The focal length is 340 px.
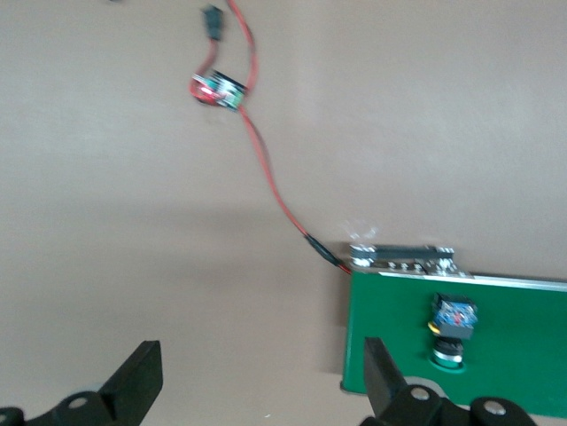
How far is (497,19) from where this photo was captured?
15.66 inches

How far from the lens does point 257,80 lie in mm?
440

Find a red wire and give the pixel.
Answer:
[275, 192]

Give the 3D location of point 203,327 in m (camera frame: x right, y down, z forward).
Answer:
(-0.120, 0.160, 0.497)

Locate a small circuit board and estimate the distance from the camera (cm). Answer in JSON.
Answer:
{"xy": [215, 90], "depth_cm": 43.8}

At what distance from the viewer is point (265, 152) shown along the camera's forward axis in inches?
17.78

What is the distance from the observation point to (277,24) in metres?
0.427

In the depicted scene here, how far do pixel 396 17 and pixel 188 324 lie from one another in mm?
491

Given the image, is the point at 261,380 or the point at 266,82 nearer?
the point at 266,82

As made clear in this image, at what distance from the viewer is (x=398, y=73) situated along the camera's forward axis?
0.419 m

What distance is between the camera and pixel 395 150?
432 mm

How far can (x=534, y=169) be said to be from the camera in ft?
1.363

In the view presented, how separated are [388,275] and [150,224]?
0.328 metres

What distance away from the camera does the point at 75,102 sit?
472mm

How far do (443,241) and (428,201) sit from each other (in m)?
0.056

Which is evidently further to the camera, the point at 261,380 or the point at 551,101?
the point at 261,380

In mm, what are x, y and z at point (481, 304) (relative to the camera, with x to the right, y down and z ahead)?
(217, 97, 378)

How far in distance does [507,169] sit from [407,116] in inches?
5.42

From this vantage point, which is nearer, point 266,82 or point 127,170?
point 266,82
